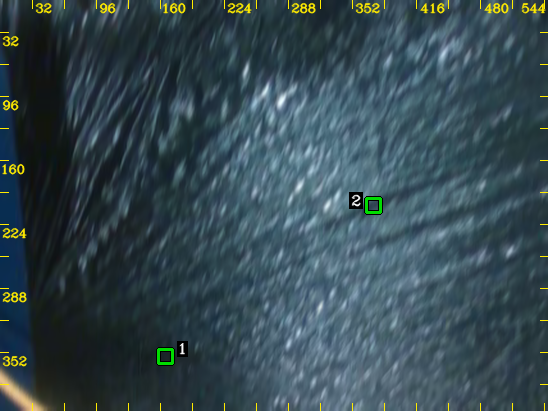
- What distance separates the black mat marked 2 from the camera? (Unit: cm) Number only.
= 40.3
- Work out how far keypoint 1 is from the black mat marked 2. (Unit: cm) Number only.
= 13.9
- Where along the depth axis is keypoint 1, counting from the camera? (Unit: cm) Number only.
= 42.8
